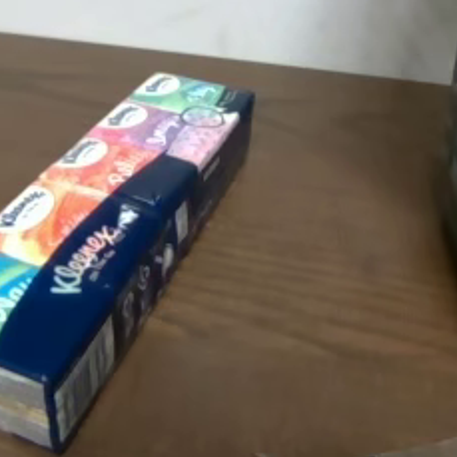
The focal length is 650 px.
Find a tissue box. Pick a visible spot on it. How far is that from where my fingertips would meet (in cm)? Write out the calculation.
Where the fingertips would meet: pixel (207, 388), depth ≈ 9.5 cm
Tissue box: pixel (16, 326), depth ≈ 25.2 cm
Forward = object depth − fingertip depth = 25.2 − 9.5 = 15.7 cm
Right of the fingertips ≈ -7.6 cm
Down from the fingertips ≈ 3.1 cm
Total distance = √(forward² + right² + down²) = √(15.7² + (-7.6)² + 3.1²) = 17.7 cm
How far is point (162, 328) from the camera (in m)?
0.326
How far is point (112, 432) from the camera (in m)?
0.274
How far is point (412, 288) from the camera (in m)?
0.367
